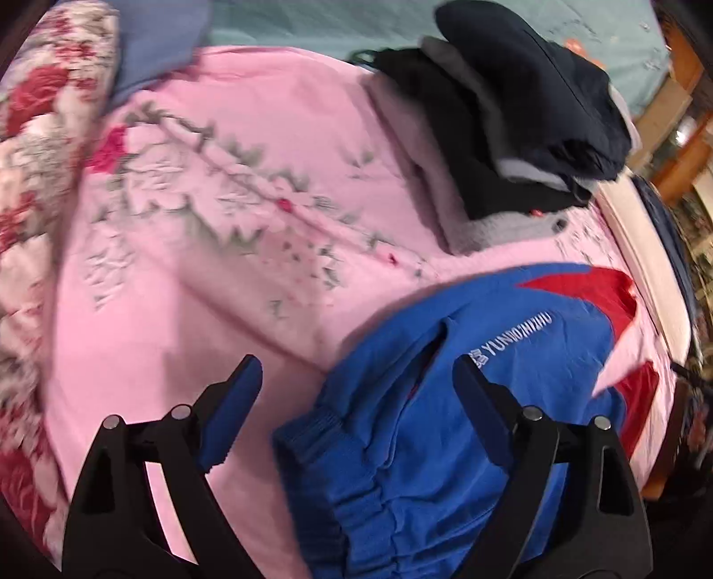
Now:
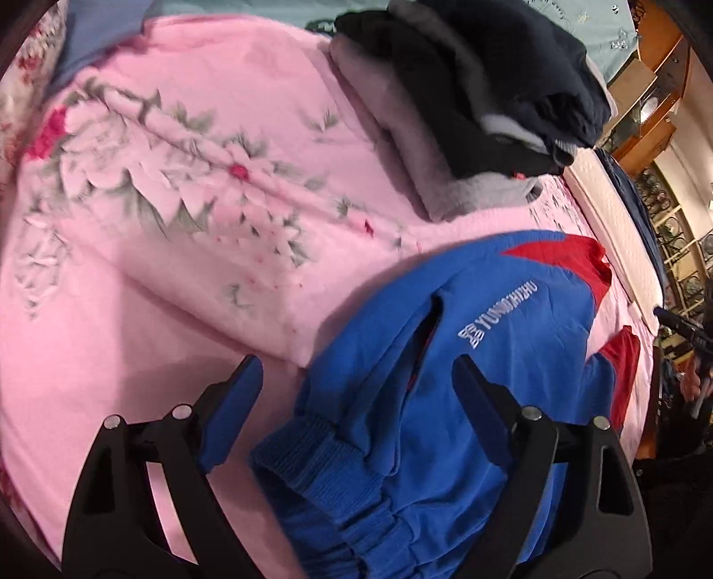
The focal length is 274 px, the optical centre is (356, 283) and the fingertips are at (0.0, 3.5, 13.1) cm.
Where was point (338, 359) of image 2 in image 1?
[353, 366]
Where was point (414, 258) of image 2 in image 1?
[433, 287]
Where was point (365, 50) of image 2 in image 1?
[400, 88]
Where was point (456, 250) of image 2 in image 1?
[473, 282]
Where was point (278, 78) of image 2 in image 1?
[321, 113]
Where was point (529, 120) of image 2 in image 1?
[544, 162]
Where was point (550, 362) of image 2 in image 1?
[555, 391]
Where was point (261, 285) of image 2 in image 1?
[298, 302]
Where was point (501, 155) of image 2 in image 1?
[517, 196]
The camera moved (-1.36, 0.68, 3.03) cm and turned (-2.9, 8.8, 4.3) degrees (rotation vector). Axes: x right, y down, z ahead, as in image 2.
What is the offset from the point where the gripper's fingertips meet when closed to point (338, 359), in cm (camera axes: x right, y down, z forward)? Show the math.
Same point in image 1: (353, 366)
Lens distortion: small
Corrected for the turn = (353, 366) rotated by (2.9, -8.8, -4.3) degrees = (317, 354)
Disparity in x = 317 - 338 = -21 px
Pixels from centre = 317 - 356 = -39 px
Depth = (focal length * move right - pixels from centre * move ahead) / disparity = (274 * (-1.36) - (-39) * 3.03) / (-21) = (-372.64 - (-118.17)) / (-21) = -254.47 / (-21) = 12.1 cm
Right of the camera = (x - centre x) * depth / focal length = (338 - 356) * 12.1 / 274 = -0.8 cm
Down from the camera = (y - centre y) * depth / focal length = (359 - 283) * 12.1 / 274 = 3.4 cm
Offset = (right, down, depth) - fingertips = (-0.8, 3.4, 12.1) - (0.0, 3.5, 13.1) = (-0.8, -0.1, -1.0) cm
Would the fingertips close on that exact spot? yes
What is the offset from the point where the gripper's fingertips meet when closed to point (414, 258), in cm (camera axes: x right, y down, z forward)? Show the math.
Same point in image 1: (433, 287)
Lens distortion: small
Corrected for the turn = (433, 287) rotated by (2.9, -8.8, -4.3) degrees = (389, 269)
Disparity in x = 389 - 414 = -25 px
Pixels from centre = 389 - 356 = 33 px
Depth = (focal length * move right - pixels from centre * move ahead) / disparity = (274 * (-1.36) - 33 * 3.03) / (-25) = (-372.64 - 99.99) / (-25) = -472.63 / (-25) = 18.9 cm
Right of the camera = (x - centre x) * depth / focal length = (414 - 356) * 18.9 / 274 = 4.0 cm
Down from the camera = (y - centre y) * depth / focal length = (258 - 283) * 18.9 / 274 = -1.7 cm
Offset = (right, down, depth) - fingertips = (4.0, -1.7, 18.9) - (0.0, 3.5, 13.1) = (4.0, -5.2, 5.8) cm
Would the fingertips close on that exact spot? no
